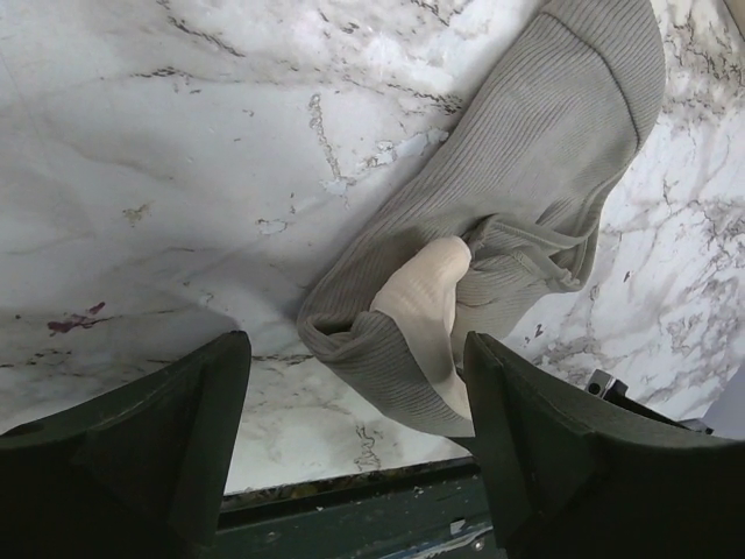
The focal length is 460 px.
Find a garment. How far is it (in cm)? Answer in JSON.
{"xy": [530, 198], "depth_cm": 17.9}
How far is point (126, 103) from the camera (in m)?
0.104
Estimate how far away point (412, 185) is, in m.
0.157
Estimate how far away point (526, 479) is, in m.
0.091
